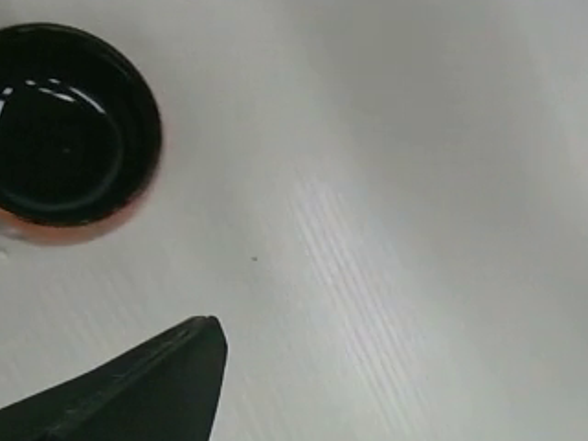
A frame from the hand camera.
the mug at (x=48, y=131) depth from viewpoint (cm):
31.1
point (x=184, y=309) / the mug at (x=48, y=131) distance (cm):
9.5
greater camera distance (point (x=372, y=37), point (x=101, y=372)):
point (x=372, y=37)
point (x=184, y=309)/point (x=473, y=90) farther from lens:
point (x=473, y=90)
